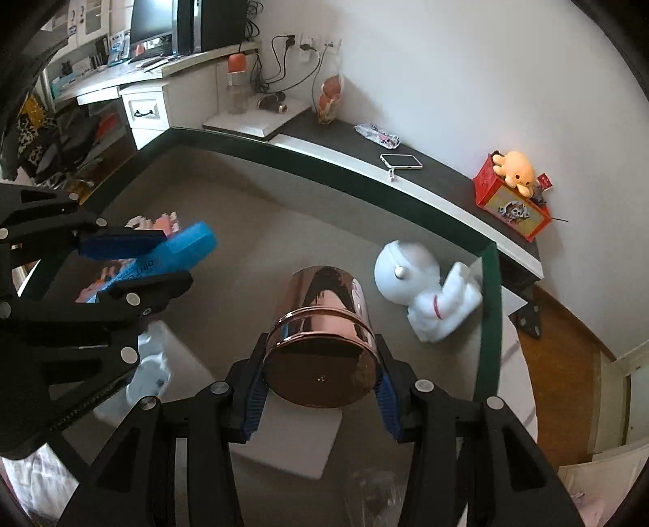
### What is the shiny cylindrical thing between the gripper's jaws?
A copper-pink metal tin

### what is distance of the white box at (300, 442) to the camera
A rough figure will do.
Judging by eye, the white box at (300, 442) is 0.10 m from the camera.

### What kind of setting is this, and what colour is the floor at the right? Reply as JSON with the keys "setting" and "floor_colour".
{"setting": "indoor room", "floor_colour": "brown"}

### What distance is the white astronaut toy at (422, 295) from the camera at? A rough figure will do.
In camera coordinates, the white astronaut toy at (422, 295) has a depth of 0.14 m.

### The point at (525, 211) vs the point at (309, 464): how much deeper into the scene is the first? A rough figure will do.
Relative to the camera, the point at (525, 211) is deeper than the point at (309, 464) by 0.60 m.

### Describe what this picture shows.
A black robotic gripper is around a shiny copper-pink tin above a grey surface with a green rim, with a white figure to the right and a desk with a monitor in the background.

